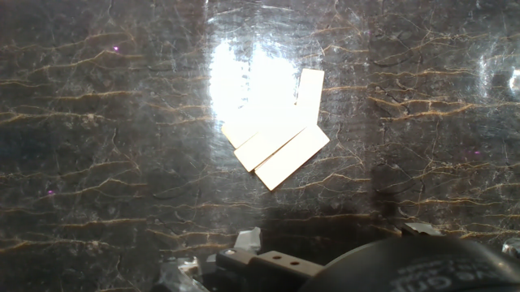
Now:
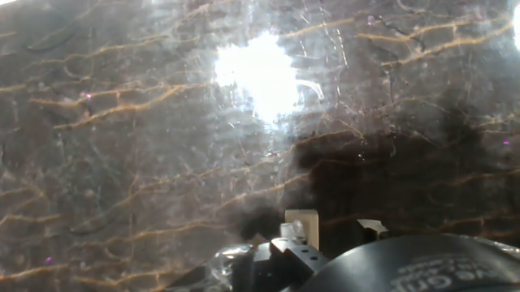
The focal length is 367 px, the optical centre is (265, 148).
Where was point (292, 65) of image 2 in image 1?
out of view
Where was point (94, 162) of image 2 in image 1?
[175, 22]
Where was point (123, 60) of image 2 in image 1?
out of view
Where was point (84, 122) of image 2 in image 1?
out of view
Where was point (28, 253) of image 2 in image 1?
[113, 79]
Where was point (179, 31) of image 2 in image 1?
out of view
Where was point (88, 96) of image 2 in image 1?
out of view
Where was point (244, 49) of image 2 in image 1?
out of view
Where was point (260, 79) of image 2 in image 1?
out of view
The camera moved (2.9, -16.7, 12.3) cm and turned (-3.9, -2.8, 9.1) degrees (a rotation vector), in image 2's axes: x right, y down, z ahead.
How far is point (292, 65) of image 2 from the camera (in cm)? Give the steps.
In image 1: out of view, so can't triangulate
Depth ≈ 27.9 cm
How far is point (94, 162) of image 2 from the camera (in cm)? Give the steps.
In image 1: (175, 22)
Lens distortion: small
Corrected for the turn = (175, 22) rotated by (3.9, 2.8, -9.1) degrees = (171, 10)
Disparity in y = 10 - 162 = -152 px
Pixels from centre = 10 - 148 = -138 px
Depth = (focal length × move down - pixels from centre × move ahead) / disparity = (367 × (-16.7) - (-138) × 12.3) / (-152) = (-6128.9 - (-1697.4)) / (-152) = -4431.5 / (-152) = 29.2 cm
